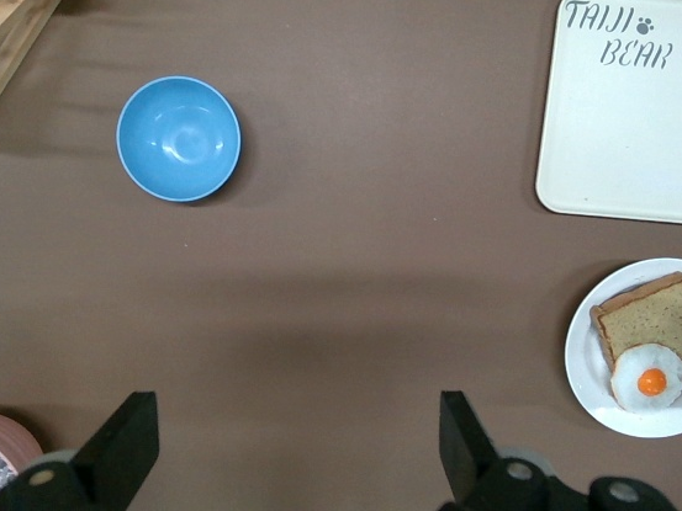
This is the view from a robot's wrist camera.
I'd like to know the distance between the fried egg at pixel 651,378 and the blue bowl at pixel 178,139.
Around 62.5 centimetres
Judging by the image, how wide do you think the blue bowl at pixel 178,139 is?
Around 13.7 centimetres
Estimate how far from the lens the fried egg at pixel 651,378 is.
Around 55.7 centimetres
